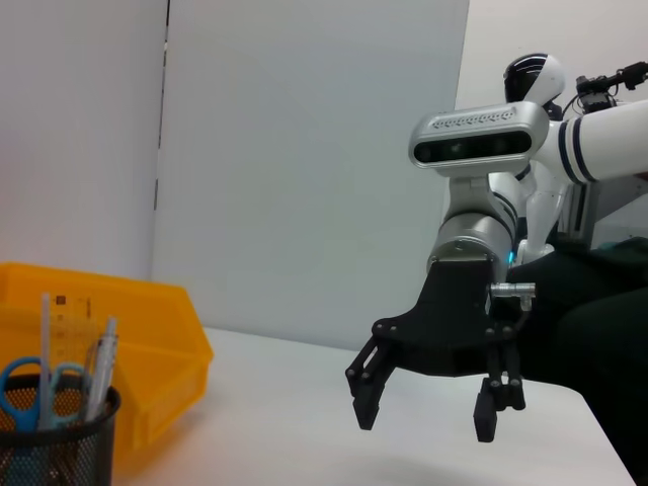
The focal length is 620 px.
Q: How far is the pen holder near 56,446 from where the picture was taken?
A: 30.3 cm
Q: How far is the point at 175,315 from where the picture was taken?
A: 56.0 cm
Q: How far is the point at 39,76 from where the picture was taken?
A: 60.9 cm
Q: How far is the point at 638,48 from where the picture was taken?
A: 248.1 cm
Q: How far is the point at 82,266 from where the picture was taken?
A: 72.7 cm
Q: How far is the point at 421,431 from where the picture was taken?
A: 60.0 cm
